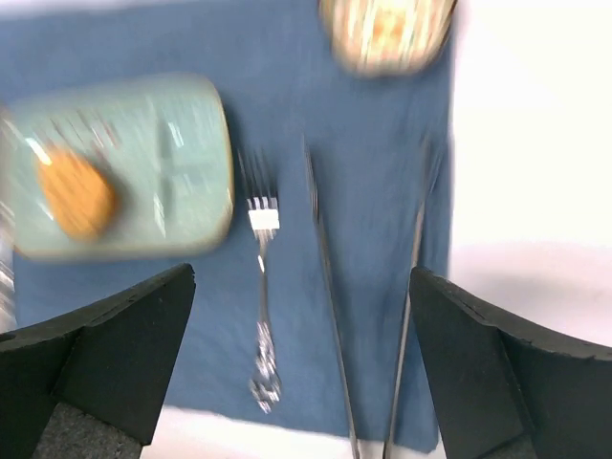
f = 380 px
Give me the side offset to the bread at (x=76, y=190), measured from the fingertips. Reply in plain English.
About 188 mm to the left, I think.
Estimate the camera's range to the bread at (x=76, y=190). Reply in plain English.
It's roughly 302 mm from the lens.
